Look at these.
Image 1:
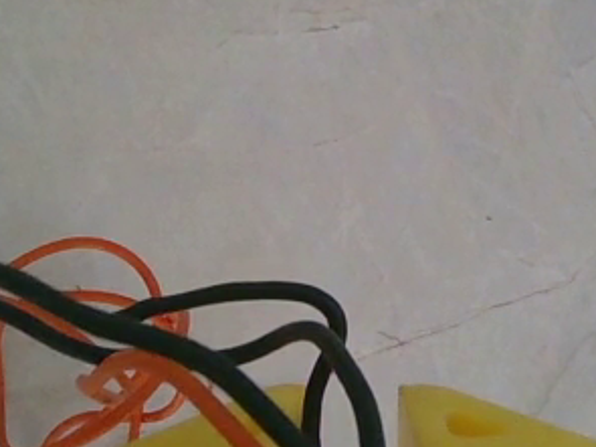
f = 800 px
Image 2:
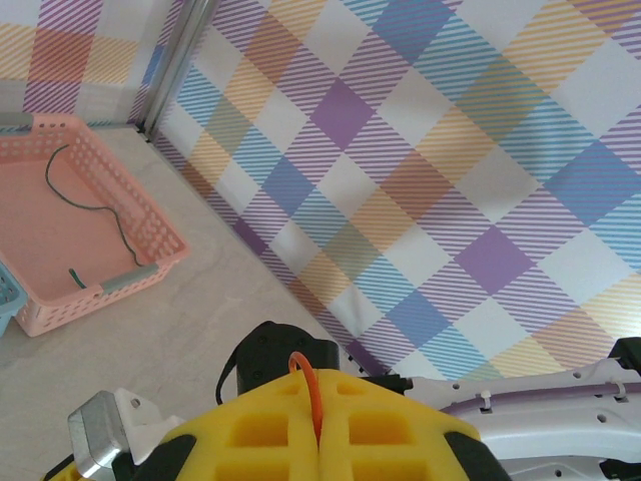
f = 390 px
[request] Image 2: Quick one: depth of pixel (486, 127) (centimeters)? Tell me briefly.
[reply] Close to 57.8 centimetres.
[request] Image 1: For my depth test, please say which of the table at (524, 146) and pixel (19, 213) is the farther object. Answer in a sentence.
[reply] It's the table at (524, 146).
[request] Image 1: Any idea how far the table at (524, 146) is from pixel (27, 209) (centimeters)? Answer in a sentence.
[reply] The distance is about 13.0 centimetres.
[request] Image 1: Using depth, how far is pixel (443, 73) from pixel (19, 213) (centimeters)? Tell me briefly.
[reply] Just about 10.9 centimetres.
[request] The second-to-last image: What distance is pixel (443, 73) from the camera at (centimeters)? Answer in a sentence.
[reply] Pixel (443, 73) sits about 20.4 centimetres away.
